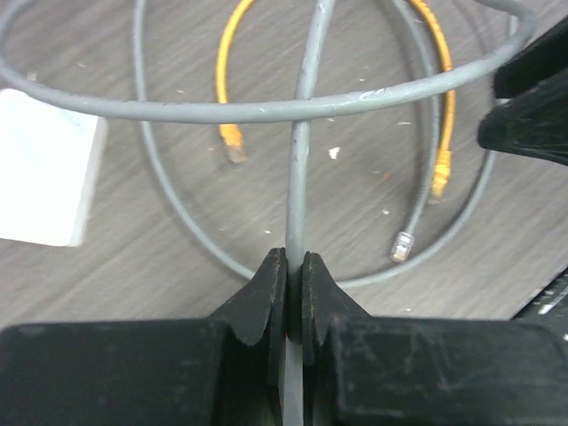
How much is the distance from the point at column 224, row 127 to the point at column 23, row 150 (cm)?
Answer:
13.9 cm
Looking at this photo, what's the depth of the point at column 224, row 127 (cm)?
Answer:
28.9 cm
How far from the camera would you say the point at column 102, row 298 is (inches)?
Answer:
11.1 in
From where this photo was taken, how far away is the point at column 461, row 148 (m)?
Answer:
0.314 m
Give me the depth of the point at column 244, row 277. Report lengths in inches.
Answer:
11.4 in
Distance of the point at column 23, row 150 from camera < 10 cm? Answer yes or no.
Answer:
No
